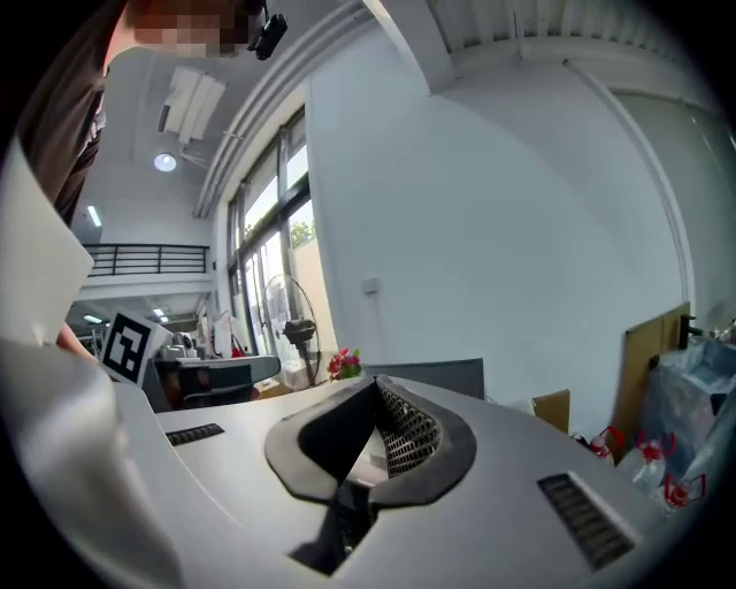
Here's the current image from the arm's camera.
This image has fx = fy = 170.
farther from camera: the point at 477,192 than the point at 329,219?
(a) No
(b) Yes
Answer:
(a)
So how far away from us is the point at 451,145 in this picture?
(a) 0.7 m
(b) 0.3 m
(c) 0.4 m
Answer:
(a)
Is the point at 265,277 nearer than 4.1 m to the camera or not?
(a) No
(b) Yes
Answer:
(b)
camera to the point at 307,211 distance pls
(a) 2.8 m
(b) 1.9 m
(c) 4.3 m
Answer:
(b)
How far from the camera would you say the point at 247,186 is?
(a) 16.9 m
(b) 3.0 m
(c) 9.5 m
(d) 5.3 m
Answer:
(b)
How far is the point at 462,331 from the point at 329,219?
(a) 1.2 m
(b) 1.7 m
Answer:
(a)
distance camera the point at 462,331
(a) 0.8 m
(b) 1.7 m
Answer:
(a)
